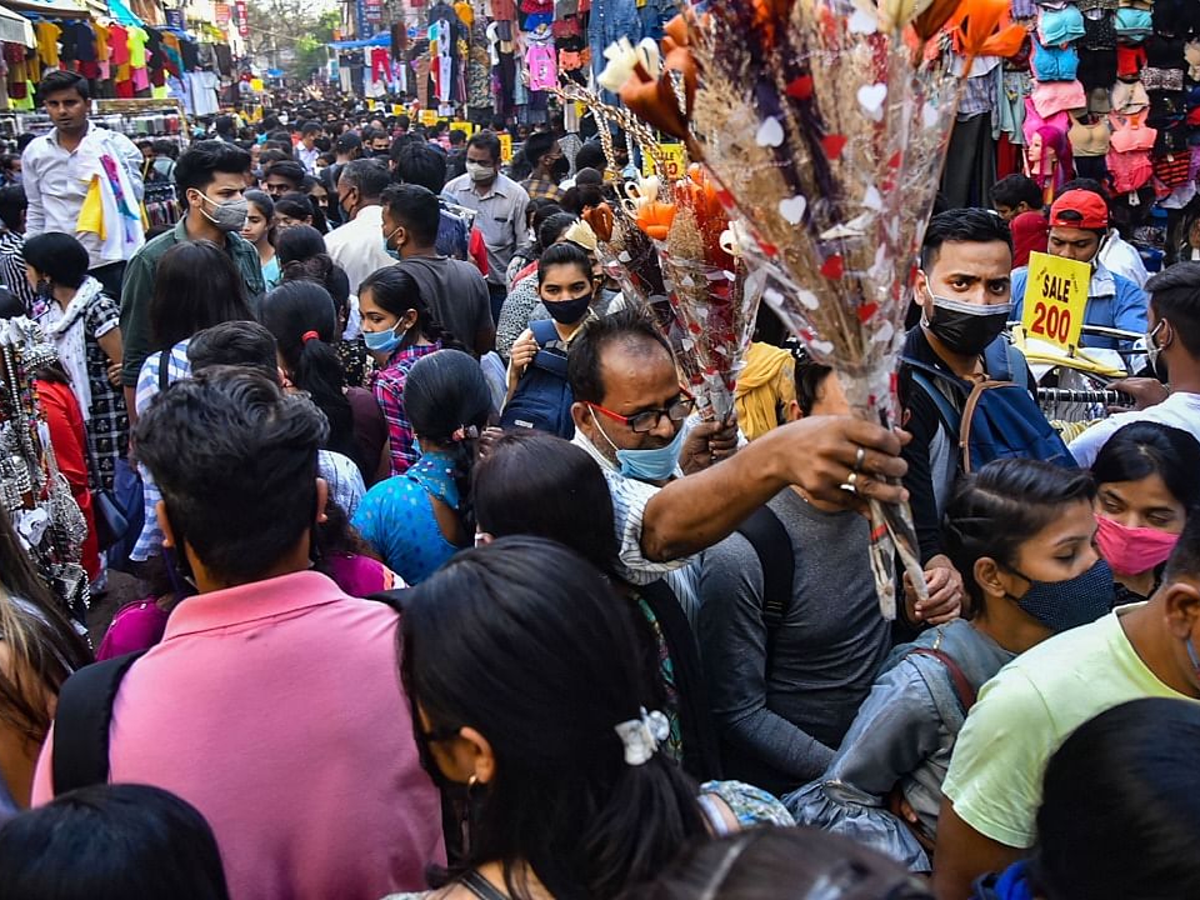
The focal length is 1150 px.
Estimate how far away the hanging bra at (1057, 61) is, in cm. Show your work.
Opposite edges: (1030, 61), (1079, 61)
Physical span ≈ 35.8 cm
Span in pixels = 1079 − 1030 = 49 px
Distance = focal length × physical span ÷ span in pixels = 1150 × 35.8 ÷ 49 = 840.2 cm
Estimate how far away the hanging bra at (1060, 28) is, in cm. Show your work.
Opposite edges: (1036, 29), (1085, 29)
Physical span ≈ 35.0 cm
Span in pixels = 1085 − 1036 = 49 px
Distance = focal length × physical span ÷ span in pixels = 1150 × 35.0 ÷ 49 = 821.4 cm
